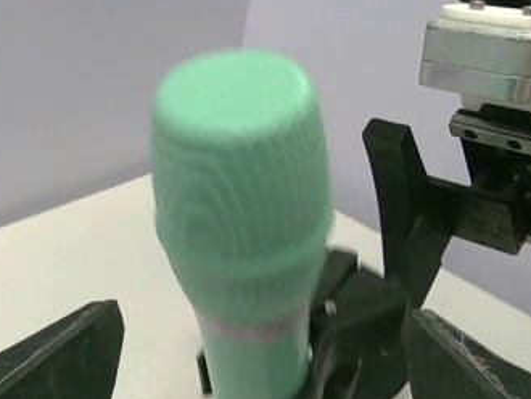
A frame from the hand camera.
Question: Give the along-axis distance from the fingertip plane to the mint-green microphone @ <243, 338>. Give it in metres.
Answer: 0.007 m

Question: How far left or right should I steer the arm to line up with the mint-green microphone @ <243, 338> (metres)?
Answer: 0.005 m left

